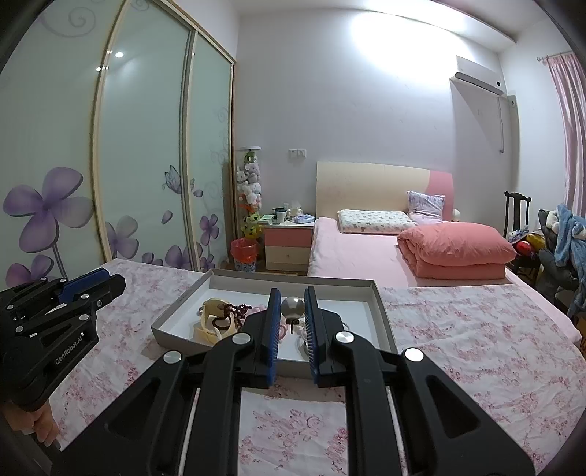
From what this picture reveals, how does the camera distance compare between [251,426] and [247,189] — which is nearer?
[251,426]

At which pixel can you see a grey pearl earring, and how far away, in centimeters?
(292, 307), 11.1 centimeters

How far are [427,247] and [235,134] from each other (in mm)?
2083

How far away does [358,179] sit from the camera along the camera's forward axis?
6.794 ft

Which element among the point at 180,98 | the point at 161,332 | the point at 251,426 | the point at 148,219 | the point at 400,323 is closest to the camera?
the point at 251,426

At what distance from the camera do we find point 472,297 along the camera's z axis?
1.167ft

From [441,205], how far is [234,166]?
7.108ft

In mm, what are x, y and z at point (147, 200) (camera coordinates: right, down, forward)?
(-860, -219, 1127)

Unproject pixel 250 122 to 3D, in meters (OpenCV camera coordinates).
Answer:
(-0.439, -1.205, 2.118)

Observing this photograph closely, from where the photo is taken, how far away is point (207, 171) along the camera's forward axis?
5.818ft

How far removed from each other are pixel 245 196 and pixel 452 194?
2147 millimetres

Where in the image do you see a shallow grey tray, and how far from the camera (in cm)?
(176, 304), 32.1 cm

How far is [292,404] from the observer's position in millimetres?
195

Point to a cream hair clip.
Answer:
(212, 322)

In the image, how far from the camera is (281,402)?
0.648 feet

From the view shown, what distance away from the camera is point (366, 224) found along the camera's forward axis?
5.740 ft

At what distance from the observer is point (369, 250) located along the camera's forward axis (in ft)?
4.69

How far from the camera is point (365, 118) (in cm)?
194.9

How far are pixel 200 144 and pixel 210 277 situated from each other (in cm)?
155.9

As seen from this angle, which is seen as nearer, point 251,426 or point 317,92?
point 251,426
